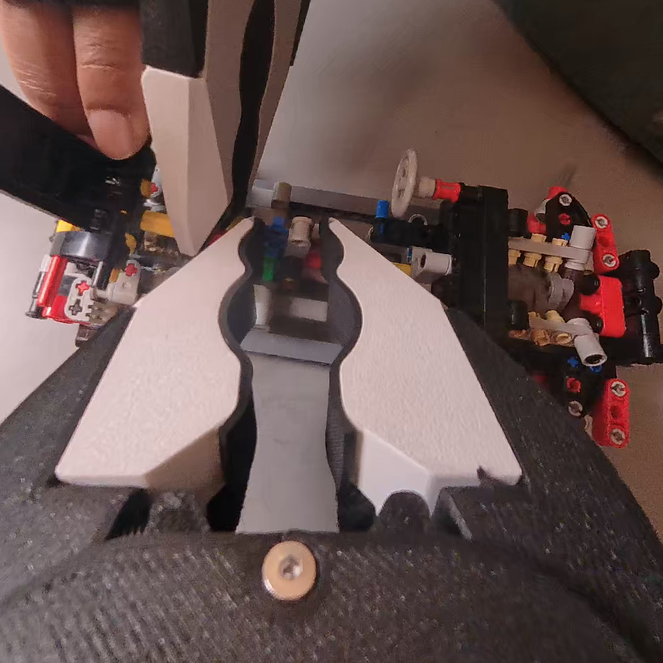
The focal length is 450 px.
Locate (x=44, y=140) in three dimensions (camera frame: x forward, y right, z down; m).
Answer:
(0.108, -0.079, -0.052)

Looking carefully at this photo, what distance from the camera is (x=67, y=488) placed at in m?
0.063

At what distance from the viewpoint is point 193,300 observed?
3.72 inches

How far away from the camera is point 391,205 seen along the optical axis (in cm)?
15.5

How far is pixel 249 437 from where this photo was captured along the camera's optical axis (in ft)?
0.530

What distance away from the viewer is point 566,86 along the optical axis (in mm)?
225

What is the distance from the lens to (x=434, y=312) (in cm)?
9.7

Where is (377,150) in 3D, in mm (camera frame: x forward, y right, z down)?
(204, 21, -87)

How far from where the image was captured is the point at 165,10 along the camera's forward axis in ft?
0.253

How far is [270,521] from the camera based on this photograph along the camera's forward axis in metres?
0.173

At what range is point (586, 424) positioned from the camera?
0.176 m

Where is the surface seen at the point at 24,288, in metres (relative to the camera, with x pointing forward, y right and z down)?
(0.169, -0.125, -0.018)

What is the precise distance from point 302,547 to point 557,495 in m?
0.037
